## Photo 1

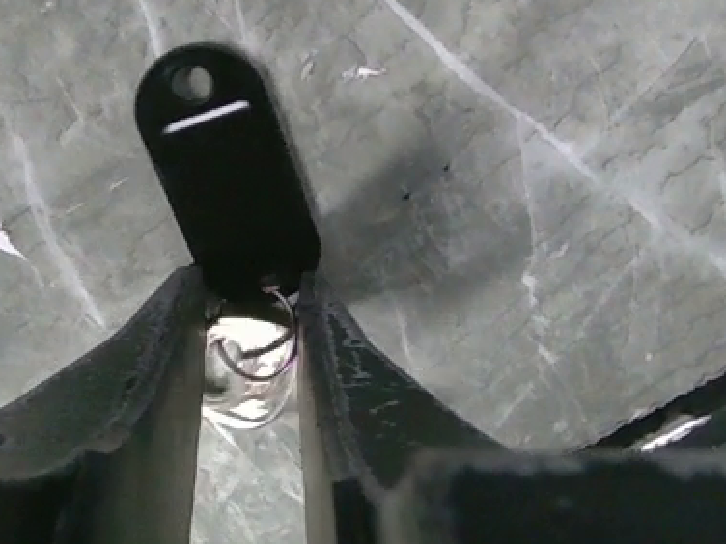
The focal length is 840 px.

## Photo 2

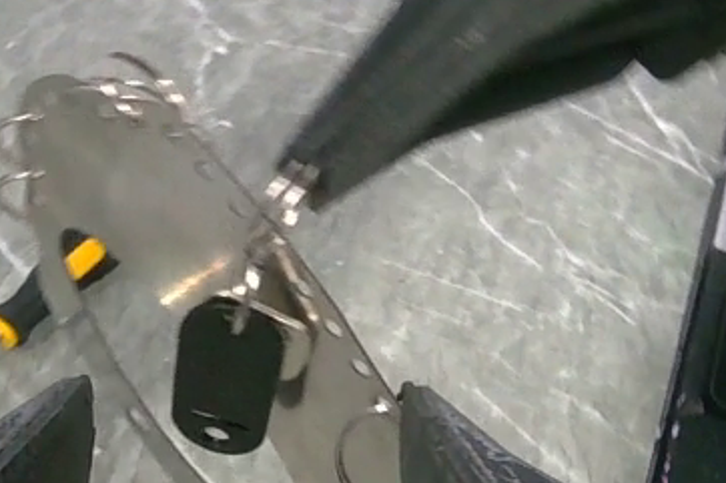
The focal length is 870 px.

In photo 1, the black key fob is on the left.
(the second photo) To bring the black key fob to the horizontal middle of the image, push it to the right.
